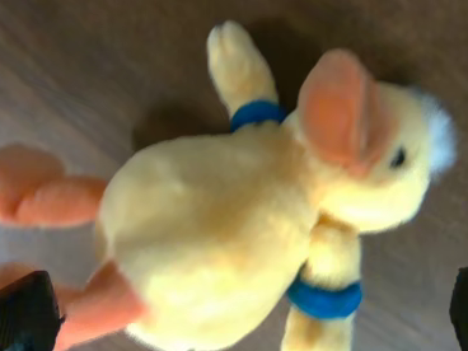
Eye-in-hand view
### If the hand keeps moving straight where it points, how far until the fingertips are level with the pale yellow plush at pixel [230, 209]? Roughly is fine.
0.02 m

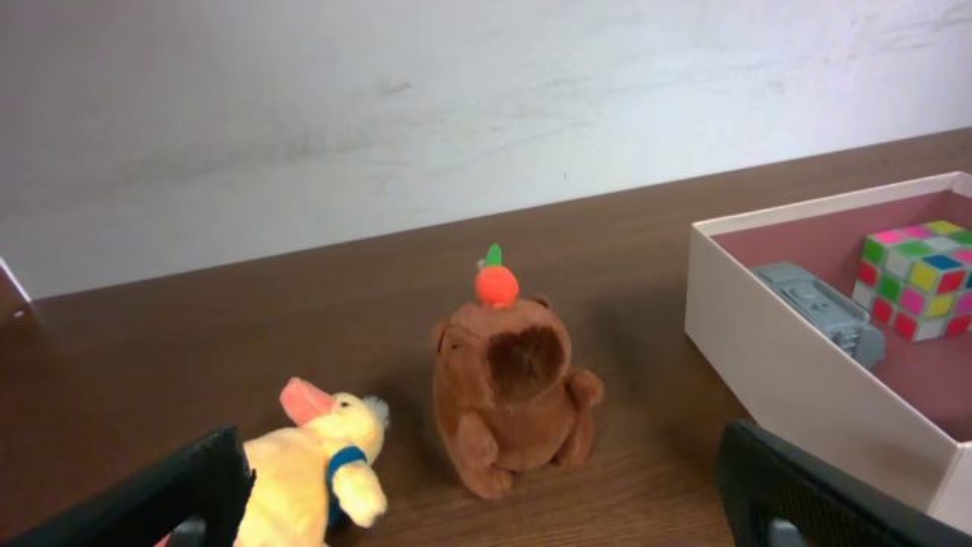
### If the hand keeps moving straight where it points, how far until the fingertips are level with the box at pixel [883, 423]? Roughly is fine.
0.08 m

